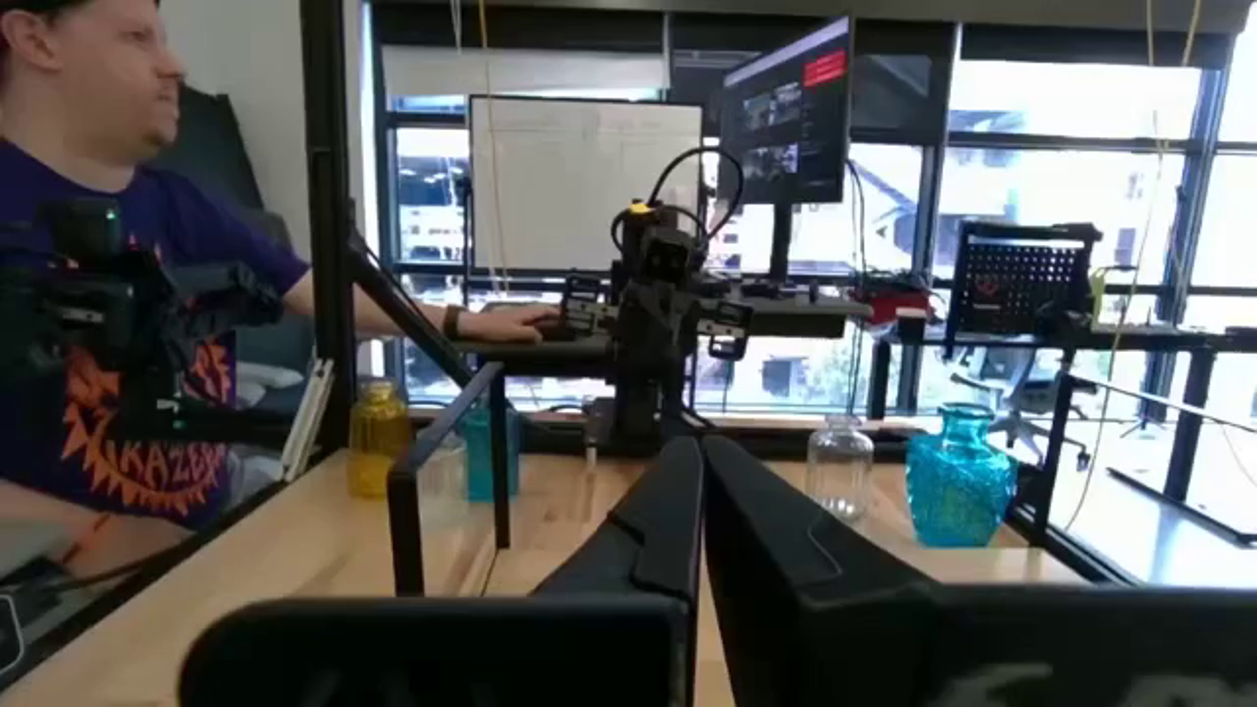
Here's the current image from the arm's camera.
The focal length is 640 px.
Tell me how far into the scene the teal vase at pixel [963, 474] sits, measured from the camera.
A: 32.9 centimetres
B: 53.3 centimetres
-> B: 53.3 centimetres
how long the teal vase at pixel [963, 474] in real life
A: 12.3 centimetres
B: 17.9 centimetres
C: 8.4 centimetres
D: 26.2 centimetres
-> A: 12.3 centimetres
